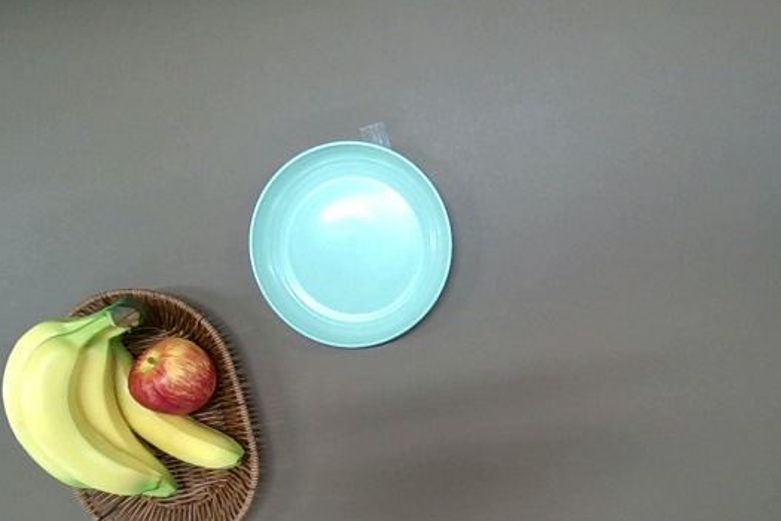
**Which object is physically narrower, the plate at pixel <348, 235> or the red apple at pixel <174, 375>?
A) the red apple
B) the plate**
A

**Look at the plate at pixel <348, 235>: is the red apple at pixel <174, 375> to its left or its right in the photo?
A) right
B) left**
B

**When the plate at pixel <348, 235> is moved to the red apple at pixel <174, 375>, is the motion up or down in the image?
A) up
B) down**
B

